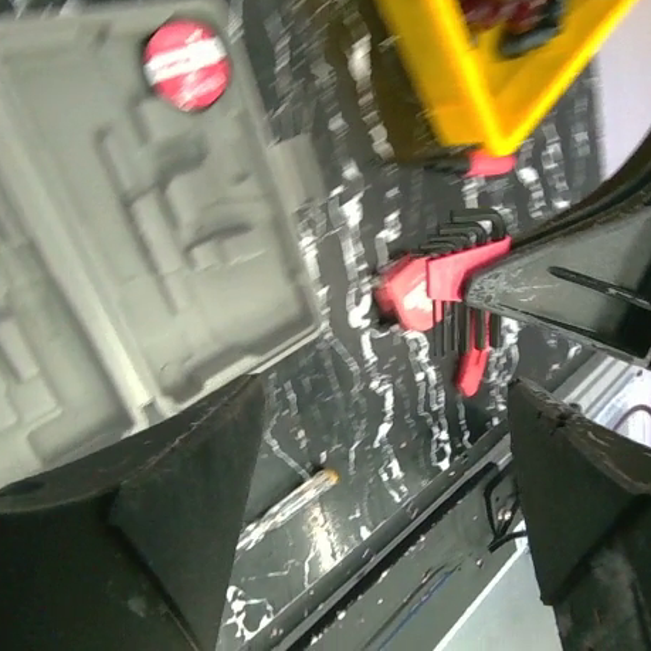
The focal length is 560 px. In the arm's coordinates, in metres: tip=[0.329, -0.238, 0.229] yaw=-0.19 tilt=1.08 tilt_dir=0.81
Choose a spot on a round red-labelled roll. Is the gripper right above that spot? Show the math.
Round red-labelled roll: pixel (186, 61)
Where the gripper would land: (117, 342)
Offset right in the picture ≈ 0.029 m
Offset up in the picture ≈ 0.148 m
Picture right, in the arm's axes = (cos(yaw), sin(yaw)) = (cos(-0.19), sin(-0.19)) = (0.982, -0.189)
Picture up, in the arm's axes = (-sin(yaw), cos(yaw)) = (0.189, 0.982)
Move = offset right × picture right + offset up × picture up = 0.029 × (0.982, -0.189) + 0.148 × (0.189, 0.982) = (0.056, 0.140) m
Goal = tip + move = (0.329, -0.238) + (0.056, 0.140) = (0.385, -0.098) m
Distance to move = √(0.056² + 0.140²) = 0.151 m
Lined up (within 0.02 m)? 0.151 ≥ 0.02, so no
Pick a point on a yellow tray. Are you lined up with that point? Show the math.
Yellow tray: pixel (487, 101)
Where the gripper would land: (117, 342)
Offset right in the picture ≈ 0.239 m
Offset up in the picture ≈ 0.171 m
Picture right, in the arm's axes = (cos(yaw), sin(yaw)) = (cos(-0.19), sin(-0.19)) = (0.982, -0.189)
Picture up, in the arm's axes = (-sin(yaw), cos(yaw)) = (0.189, 0.982)
Move = offset right × picture right + offset up × picture up = 0.239 × (0.982, -0.189) + 0.171 × (0.189, 0.982) = (0.267, 0.123) m
Goal = tip + move = (0.329, -0.238) + (0.267, 0.123) = (0.596, -0.115) m
Distance to move = √(0.267² + 0.123²) = 0.294 m
Lined up (within 0.02 m)? 0.294 ≥ 0.02, so no
